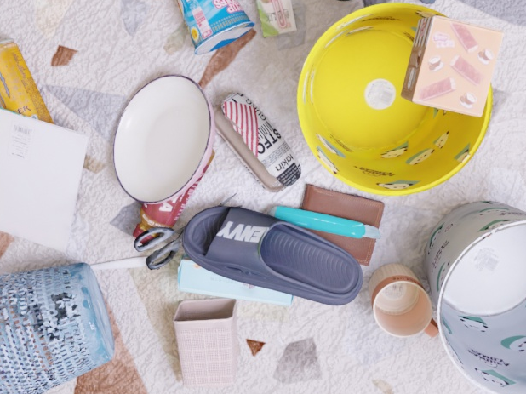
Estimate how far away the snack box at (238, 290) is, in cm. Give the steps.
Opposite edges: (178, 266), (290, 305)
Real span ≈ 17.8 cm
Span in pixels = √((290 − 178)² + (305 − 266)²) = 119 px
Focal length ≈ 780 px
Distance = focal length × real span / span in pixels = 780 × 17.8 / 119 = 116.7 cm
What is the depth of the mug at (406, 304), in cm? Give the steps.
Opposite edges: (402, 264), (402, 336)
Real span ≈ 10.7 cm
Span in pixels = 336 − 264 = 72 px
Distance = focal length × real span / span in pixels = 780 × 10.7 / 72 = 115.9 cm
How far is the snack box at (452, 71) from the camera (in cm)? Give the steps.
Opposite edges: (462, 22), (441, 109)
Real span ≈ 9.9 cm
Span in pixels = √((462 − 441)² + (109 − 22)²) = 89 px
Distance = focal length × real span / span in pixels = 780 × 9.9 / 89 = 86.8 cm
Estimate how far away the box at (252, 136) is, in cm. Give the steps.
Opposite edges: (222, 101), (292, 184)
Real span ≈ 16.3 cm
Span in pixels = √((292 − 222)² + (184 − 101)²) = 109 px
Distance = focal length × real span / span in pixels = 780 × 16.3 / 109 = 116.6 cm
